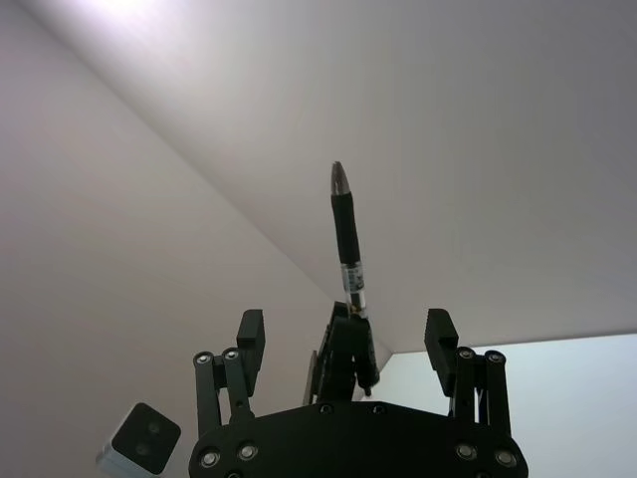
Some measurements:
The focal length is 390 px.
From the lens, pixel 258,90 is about 58.5cm away.
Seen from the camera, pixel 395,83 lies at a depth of 42.7cm.
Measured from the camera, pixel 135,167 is 84.3cm away.
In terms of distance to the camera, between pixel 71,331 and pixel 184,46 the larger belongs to pixel 71,331.
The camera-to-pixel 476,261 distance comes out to 54.8cm.
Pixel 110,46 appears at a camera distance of 77.9cm.
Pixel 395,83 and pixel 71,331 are 71.0cm apart.
